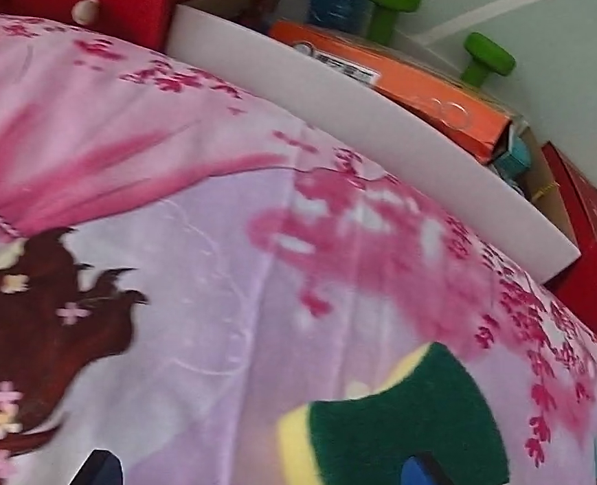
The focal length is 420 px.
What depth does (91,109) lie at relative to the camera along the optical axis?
22.8 cm

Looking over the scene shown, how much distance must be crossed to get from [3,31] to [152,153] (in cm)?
20.5

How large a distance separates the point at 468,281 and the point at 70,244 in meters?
0.245

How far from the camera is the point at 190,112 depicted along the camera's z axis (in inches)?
10.36

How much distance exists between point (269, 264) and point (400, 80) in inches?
9.02

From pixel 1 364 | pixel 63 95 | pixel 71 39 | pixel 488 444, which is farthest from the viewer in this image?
pixel 71 39

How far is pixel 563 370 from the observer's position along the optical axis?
0.274 meters

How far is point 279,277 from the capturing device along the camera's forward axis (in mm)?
202

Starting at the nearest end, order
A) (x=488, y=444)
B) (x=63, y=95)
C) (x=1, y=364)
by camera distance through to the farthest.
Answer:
1. (x=1, y=364)
2. (x=488, y=444)
3. (x=63, y=95)

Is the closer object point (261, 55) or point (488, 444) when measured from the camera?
point (488, 444)

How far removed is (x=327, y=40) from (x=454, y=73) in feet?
0.917

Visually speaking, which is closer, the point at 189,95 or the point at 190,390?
the point at 190,390

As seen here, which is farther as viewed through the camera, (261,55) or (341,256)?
(261,55)

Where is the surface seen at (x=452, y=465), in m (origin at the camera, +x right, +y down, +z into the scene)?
(0.064, 0.085, 0.144)

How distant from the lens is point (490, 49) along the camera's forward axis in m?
0.482

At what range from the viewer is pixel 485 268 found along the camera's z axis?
0.985ft

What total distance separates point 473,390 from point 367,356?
54 millimetres

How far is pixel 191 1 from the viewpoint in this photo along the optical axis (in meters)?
0.328

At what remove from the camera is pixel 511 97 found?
0.562 metres

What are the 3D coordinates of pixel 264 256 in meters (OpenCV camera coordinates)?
(-0.017, 0.007, 0.206)

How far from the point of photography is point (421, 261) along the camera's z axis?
10.35 inches

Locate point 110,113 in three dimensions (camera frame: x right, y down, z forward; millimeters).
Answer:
(-110, -85, 232)

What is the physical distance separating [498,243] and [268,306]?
0.845 ft
